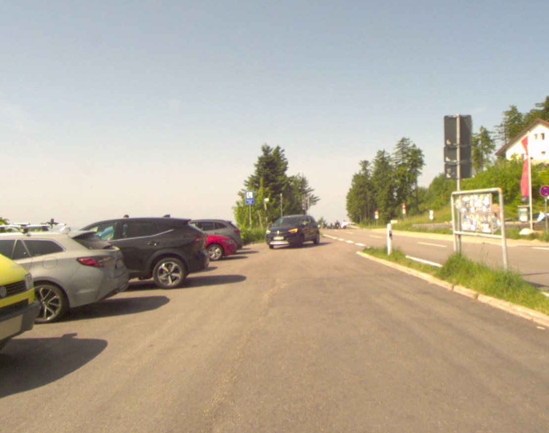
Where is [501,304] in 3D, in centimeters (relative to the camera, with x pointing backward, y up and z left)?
(-677, -137, -358)

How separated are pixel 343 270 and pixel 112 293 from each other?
7357 mm

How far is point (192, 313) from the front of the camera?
26.3 ft

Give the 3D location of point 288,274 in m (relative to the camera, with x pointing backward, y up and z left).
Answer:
(-12.77, -1.60, -0.49)

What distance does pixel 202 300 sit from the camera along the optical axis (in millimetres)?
9299

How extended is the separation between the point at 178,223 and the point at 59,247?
11.4ft

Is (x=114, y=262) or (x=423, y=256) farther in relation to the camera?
(x=423, y=256)

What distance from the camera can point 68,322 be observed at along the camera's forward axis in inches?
311

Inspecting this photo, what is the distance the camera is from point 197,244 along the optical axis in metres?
10.2

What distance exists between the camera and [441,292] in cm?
887

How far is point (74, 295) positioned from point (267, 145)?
53555 mm

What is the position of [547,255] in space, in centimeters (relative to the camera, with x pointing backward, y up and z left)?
(-1549, -140, -989)

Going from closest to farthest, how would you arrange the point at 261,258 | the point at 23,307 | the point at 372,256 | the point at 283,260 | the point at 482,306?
the point at 23,307 → the point at 482,306 → the point at 372,256 → the point at 283,260 → the point at 261,258

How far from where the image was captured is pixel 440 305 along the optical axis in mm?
7690

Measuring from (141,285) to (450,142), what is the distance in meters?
7.24

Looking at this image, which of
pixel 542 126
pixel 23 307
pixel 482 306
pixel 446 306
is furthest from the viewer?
pixel 542 126

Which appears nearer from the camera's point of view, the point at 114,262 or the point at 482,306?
the point at 482,306

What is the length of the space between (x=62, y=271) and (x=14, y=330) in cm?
241

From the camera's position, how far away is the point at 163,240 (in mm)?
10106

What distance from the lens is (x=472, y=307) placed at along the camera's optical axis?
292 inches

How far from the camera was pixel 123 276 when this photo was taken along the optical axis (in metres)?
8.48

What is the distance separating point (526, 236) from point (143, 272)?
22038 mm

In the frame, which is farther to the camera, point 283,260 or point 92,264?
point 283,260
